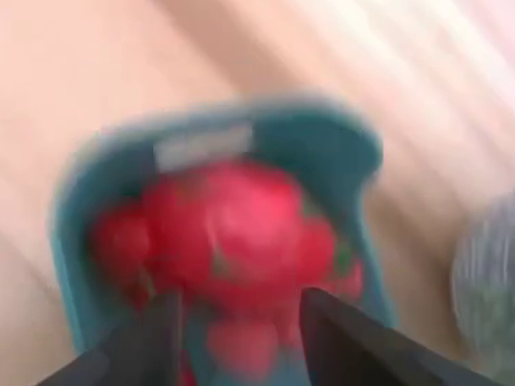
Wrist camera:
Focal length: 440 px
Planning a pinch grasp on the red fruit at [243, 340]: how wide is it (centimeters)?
~2.5 cm
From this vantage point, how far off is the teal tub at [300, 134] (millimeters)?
~144 mm
